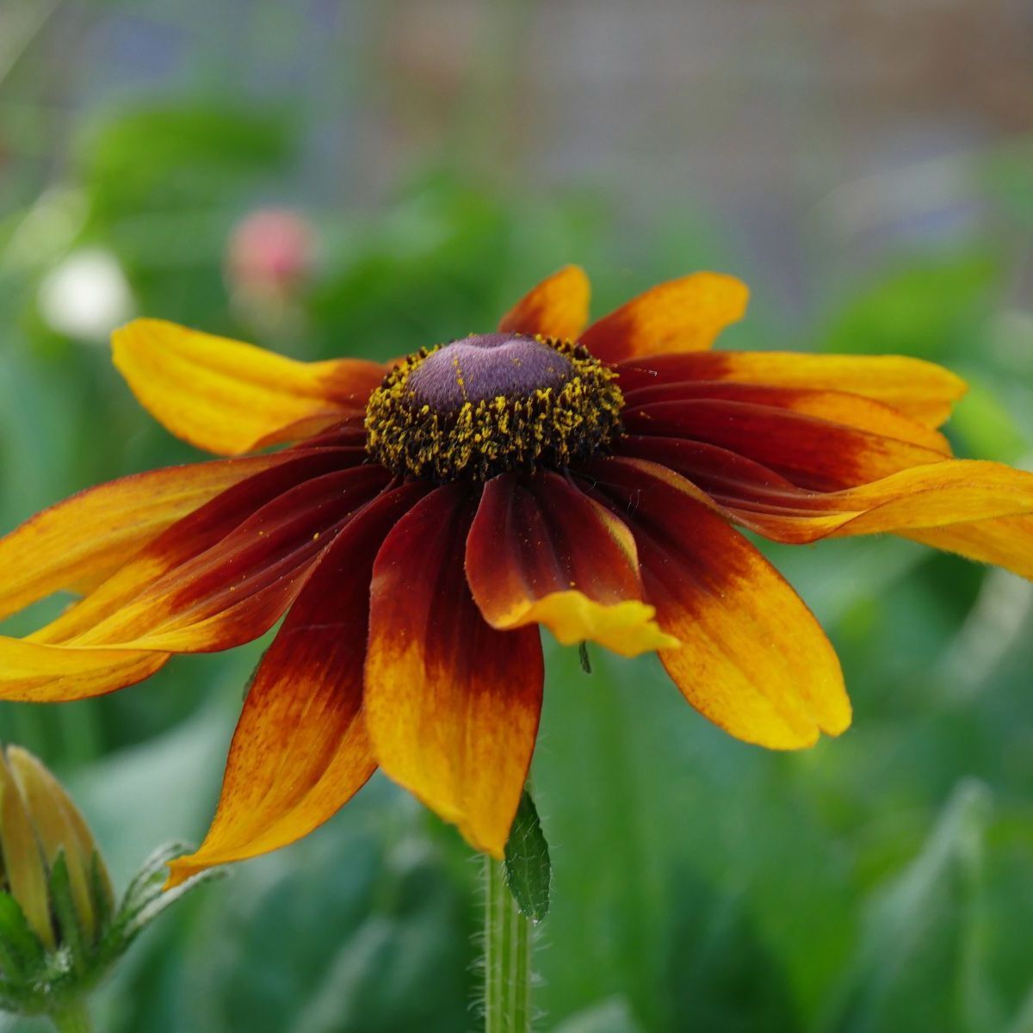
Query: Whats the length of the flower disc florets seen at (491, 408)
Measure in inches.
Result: 1.0 inches
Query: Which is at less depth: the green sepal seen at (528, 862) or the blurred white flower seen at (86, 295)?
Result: the green sepal
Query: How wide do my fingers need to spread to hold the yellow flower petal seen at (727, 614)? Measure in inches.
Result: 0.5 inches
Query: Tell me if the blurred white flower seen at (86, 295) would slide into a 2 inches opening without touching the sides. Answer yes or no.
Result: yes
